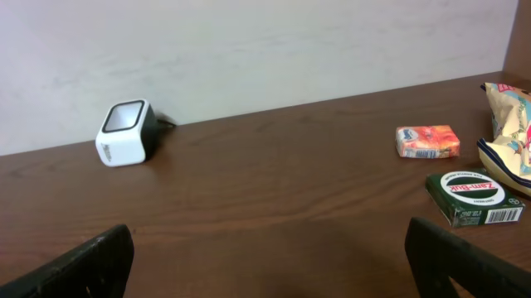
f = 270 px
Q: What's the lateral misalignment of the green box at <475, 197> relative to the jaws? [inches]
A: Right by 8.9 inches.
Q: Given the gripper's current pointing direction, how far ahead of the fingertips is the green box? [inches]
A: About 6.6 inches.
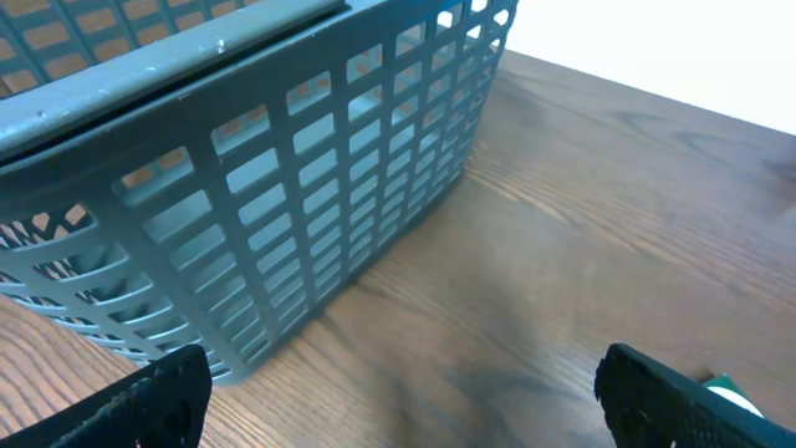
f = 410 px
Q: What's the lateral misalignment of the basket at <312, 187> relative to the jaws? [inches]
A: Left by 1.9 inches.
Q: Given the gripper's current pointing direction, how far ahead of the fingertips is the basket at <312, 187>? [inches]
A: About 5.4 inches.
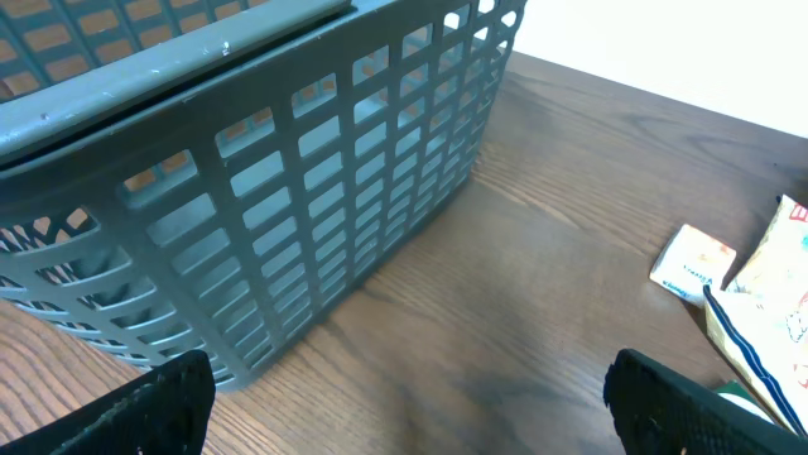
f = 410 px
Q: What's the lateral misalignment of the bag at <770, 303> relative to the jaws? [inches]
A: Right by 13.0 inches.
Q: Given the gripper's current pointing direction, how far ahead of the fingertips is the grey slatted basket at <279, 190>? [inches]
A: About 4.8 inches.
